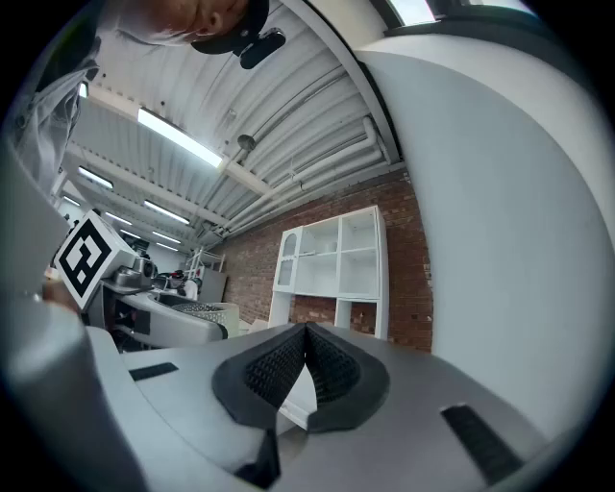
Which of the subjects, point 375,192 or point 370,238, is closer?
point 370,238

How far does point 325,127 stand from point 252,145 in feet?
2.689

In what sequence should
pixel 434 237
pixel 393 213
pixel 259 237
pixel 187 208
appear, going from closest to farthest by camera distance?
pixel 434 237, pixel 393 213, pixel 259 237, pixel 187 208

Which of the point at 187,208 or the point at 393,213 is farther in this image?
the point at 187,208

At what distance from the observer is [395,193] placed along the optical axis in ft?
4.034

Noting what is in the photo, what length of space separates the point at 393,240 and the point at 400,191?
1.687 ft

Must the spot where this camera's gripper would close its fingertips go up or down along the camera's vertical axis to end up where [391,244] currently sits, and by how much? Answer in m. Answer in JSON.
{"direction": "up", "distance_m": 0.073}

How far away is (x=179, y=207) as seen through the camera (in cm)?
304.4

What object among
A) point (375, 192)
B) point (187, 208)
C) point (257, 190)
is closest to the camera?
point (375, 192)

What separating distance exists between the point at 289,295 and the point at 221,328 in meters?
1.461

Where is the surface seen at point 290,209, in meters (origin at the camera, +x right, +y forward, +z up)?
(-0.279, 2.261, 0.605)

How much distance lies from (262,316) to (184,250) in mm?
4759

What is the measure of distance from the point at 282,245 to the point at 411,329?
133.3 centimetres

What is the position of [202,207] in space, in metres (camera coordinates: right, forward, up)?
(-2.637, 3.085, 0.994)

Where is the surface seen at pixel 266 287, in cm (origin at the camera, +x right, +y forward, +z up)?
(-58.5, 196.2, -57.6)

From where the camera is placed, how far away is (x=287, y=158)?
1.770m

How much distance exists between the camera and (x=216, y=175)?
2158mm

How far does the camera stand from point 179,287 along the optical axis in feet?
4.847

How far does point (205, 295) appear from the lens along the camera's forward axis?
96.26 inches

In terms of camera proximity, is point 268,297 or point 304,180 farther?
point 268,297

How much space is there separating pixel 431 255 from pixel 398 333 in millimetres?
588

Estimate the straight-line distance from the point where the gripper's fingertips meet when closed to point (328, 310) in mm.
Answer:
1285

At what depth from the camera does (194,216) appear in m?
3.424

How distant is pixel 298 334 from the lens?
0.318ft

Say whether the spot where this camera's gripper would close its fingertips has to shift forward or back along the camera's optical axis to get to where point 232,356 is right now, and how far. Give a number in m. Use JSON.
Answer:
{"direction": "back", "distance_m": 0.050}

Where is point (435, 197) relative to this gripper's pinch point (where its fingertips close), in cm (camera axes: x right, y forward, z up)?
(52.1, 35.1, 25.3)

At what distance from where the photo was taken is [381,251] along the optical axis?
0.869 m
